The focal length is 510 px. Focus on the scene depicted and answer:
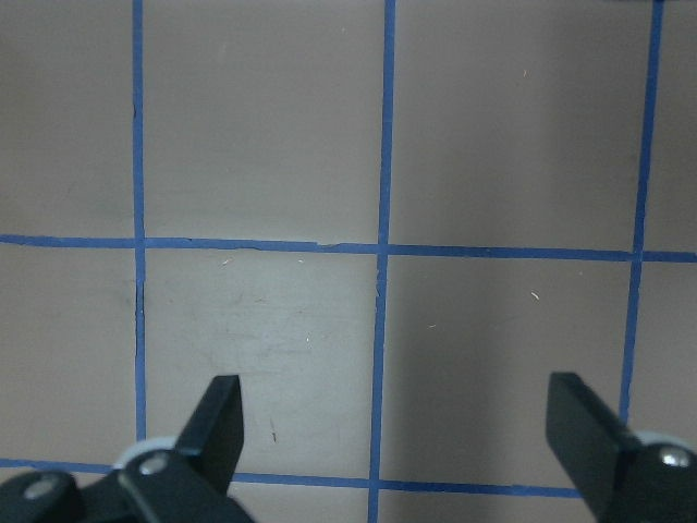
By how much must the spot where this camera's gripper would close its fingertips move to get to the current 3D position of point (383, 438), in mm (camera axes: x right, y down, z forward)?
(15, 141, 353)

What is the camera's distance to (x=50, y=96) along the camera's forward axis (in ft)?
1.62

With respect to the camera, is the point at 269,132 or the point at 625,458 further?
the point at 269,132

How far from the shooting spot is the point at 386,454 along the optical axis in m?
0.51

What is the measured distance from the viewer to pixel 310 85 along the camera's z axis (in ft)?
1.58

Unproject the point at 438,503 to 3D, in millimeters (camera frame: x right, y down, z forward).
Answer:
(82, 248, 516)

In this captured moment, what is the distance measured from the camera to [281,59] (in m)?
0.48

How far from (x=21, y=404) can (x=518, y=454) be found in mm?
512

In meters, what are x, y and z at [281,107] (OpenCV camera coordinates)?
(-0.072, -0.145, 0.484)

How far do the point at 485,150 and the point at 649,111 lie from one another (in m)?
0.15

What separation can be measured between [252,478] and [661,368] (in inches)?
16.58

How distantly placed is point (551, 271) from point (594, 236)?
5.1cm

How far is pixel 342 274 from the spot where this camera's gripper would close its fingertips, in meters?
0.34

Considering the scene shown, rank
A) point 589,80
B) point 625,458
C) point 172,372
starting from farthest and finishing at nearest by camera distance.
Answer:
point 172,372
point 589,80
point 625,458

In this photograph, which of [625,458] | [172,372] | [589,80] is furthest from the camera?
[172,372]

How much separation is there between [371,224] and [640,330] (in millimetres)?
278

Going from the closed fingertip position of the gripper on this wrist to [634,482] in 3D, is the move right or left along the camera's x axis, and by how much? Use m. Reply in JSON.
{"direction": "right", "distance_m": 0.039}

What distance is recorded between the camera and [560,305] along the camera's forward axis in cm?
49.0

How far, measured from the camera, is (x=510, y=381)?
1.641 feet

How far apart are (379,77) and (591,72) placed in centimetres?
19.5

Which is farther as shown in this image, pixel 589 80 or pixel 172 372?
pixel 172 372

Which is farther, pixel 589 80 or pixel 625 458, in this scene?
pixel 589 80

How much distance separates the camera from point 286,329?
50.6 centimetres

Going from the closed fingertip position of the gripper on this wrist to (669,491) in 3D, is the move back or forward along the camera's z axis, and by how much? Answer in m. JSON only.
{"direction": "back", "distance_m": 0.071}

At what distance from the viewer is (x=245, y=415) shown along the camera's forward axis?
1.694 feet

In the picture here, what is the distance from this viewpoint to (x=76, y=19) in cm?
48.5

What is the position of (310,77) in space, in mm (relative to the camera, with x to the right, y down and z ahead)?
(-44, -171, 480)
